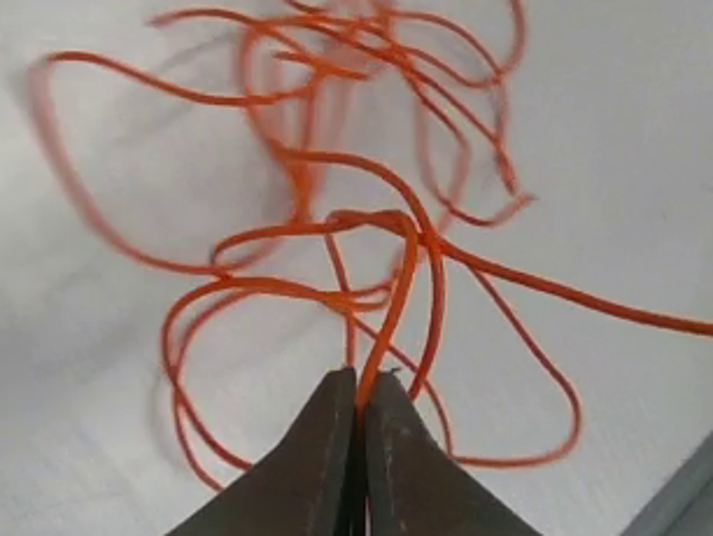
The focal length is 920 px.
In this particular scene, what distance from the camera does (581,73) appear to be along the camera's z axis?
0.30 meters

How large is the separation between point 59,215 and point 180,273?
33 millimetres

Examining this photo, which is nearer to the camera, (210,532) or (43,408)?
(210,532)

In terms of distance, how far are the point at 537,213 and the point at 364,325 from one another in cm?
7.3

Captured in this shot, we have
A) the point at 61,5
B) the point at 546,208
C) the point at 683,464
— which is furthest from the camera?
the point at 683,464

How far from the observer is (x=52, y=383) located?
0.22 m

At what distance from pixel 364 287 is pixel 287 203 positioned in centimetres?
3.4

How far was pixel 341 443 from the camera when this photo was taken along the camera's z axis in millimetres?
108

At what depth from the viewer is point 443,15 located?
10.70 inches

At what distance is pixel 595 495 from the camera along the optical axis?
31.6 cm

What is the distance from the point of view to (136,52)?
22.4 centimetres

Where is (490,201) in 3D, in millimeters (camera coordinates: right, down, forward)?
(42, -20, 284)

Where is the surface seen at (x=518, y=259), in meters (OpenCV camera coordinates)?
(0.052, -0.002, 0.291)

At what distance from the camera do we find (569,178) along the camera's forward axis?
30.1cm

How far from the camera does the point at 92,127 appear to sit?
21.9 cm

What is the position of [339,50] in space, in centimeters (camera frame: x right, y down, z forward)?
(-0.5, -6.0, 25.3)

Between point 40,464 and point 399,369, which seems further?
point 399,369

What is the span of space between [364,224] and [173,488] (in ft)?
0.29

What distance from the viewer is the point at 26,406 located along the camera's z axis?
0.21 meters

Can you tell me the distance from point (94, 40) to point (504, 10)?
0.422 feet

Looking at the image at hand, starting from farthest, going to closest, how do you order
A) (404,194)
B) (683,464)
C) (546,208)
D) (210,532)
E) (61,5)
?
1. (683,464)
2. (546,208)
3. (404,194)
4. (61,5)
5. (210,532)

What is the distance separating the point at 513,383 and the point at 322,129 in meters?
0.10

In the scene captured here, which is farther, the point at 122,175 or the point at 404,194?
the point at 404,194
